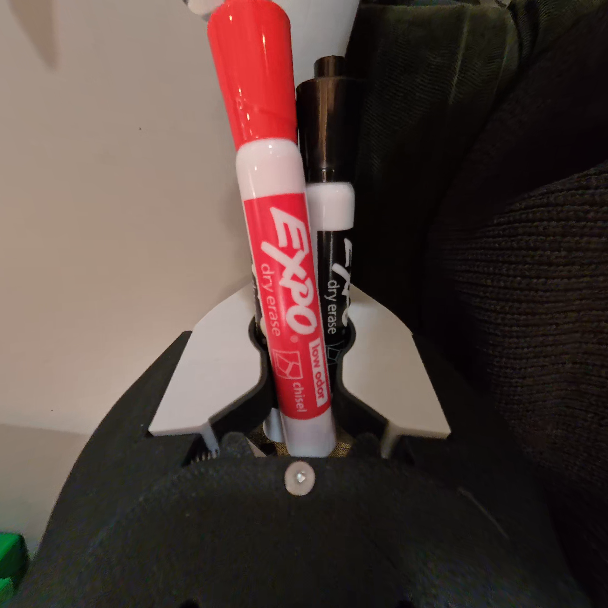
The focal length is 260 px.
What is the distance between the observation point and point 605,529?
4.98 inches

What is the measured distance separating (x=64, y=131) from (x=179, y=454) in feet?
0.52

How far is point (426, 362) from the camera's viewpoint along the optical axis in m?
0.08

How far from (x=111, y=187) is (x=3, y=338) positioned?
0.10 m

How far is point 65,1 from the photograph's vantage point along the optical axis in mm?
112

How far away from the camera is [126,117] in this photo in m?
0.12

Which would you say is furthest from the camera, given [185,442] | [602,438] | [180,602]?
[602,438]

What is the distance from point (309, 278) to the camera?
0.07 metres

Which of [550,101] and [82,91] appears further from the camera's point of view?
[550,101]

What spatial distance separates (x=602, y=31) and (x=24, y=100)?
29.0 centimetres

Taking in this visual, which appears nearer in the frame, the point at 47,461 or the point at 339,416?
the point at 339,416

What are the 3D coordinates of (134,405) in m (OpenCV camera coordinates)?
(-0.044, 0.027, 0.068)

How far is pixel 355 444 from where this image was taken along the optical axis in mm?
60

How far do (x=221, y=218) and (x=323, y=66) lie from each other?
0.292ft

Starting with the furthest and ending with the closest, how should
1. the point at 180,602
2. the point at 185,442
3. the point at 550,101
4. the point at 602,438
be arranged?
the point at 550,101 → the point at 602,438 → the point at 185,442 → the point at 180,602

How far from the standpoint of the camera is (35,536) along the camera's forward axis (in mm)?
172

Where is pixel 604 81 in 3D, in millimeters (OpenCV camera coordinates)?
(150, -110, 127)

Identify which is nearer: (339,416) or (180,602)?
(180,602)

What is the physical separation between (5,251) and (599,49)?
0.33m

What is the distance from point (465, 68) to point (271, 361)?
0.25 m

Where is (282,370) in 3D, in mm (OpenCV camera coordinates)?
(-6, 20, 78)

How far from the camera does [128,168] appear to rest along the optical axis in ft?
0.42

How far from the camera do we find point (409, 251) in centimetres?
20.1
